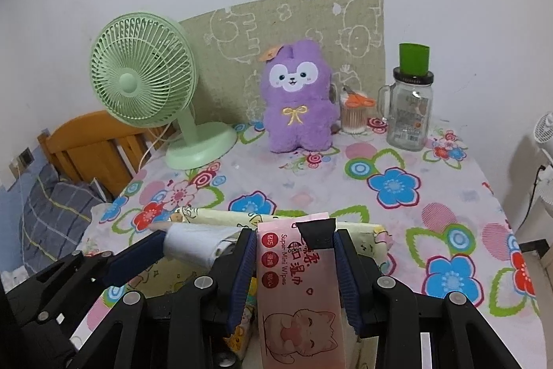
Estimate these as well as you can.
Q1. Hey, how wide's the purple plush toy in mm? Digits only.
A1. 118

